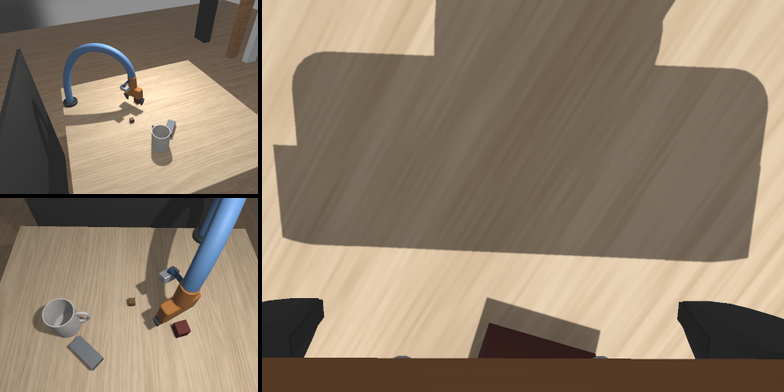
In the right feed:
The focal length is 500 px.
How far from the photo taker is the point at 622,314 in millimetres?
170

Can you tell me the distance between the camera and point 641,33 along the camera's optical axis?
0.485 ft

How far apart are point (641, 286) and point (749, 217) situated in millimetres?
41

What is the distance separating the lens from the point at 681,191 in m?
0.159

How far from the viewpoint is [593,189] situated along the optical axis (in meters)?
0.160

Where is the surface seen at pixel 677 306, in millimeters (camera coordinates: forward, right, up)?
(169, 52, -37)

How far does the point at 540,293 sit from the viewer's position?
169 millimetres

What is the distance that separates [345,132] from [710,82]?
11.4 centimetres

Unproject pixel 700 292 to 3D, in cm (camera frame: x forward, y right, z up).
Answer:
(16.8, 5.9, -3.3)

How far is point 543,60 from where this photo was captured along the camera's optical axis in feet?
0.494

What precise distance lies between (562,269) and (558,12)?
8.1 cm

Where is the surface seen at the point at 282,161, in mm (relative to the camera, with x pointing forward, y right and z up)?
(160, -77, 11)

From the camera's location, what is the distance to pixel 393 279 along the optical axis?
16.9 cm

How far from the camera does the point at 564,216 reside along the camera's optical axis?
162mm

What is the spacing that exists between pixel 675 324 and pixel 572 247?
45mm

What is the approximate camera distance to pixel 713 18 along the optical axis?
14.6 cm

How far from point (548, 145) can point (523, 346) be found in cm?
6.7
